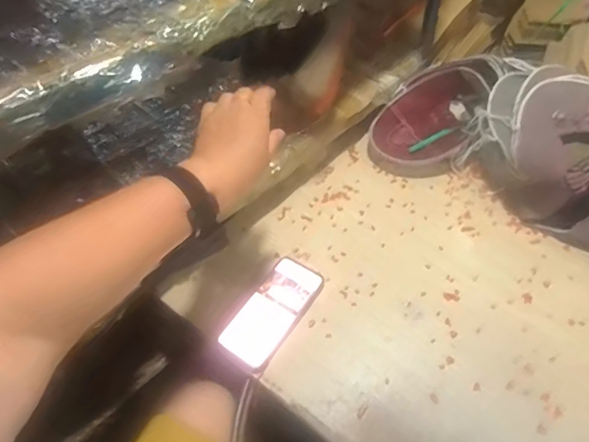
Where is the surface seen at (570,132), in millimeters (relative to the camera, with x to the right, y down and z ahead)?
(409, -131, 679)

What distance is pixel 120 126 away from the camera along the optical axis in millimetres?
796

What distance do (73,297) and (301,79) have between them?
0.46m

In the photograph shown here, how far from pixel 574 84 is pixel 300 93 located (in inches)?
17.14

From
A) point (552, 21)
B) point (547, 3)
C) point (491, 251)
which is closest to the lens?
point (491, 251)

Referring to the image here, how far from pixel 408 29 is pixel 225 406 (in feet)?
2.77

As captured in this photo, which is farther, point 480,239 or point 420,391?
point 480,239

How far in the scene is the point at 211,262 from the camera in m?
0.74

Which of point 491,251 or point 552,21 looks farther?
point 552,21

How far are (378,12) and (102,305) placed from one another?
2.819 feet

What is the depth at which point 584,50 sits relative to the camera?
0.90m

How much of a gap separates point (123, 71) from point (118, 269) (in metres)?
0.20

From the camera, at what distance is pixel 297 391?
60.6 cm

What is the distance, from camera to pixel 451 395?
0.59 metres

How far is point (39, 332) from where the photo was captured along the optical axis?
0.33 meters

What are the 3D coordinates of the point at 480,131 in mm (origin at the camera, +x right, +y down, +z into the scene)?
(309, -149, 769)

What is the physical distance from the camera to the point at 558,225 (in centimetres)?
75.9

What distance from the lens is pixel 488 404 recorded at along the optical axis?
582 mm

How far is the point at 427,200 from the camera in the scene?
0.79 m

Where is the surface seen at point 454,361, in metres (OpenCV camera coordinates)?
(0.210, 0.185, 0.616)

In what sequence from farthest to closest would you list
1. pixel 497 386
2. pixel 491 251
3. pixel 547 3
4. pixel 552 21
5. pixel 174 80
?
pixel 547 3
pixel 552 21
pixel 491 251
pixel 497 386
pixel 174 80

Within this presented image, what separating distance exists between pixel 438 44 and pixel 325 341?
27.44 inches

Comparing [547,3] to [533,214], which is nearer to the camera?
[533,214]
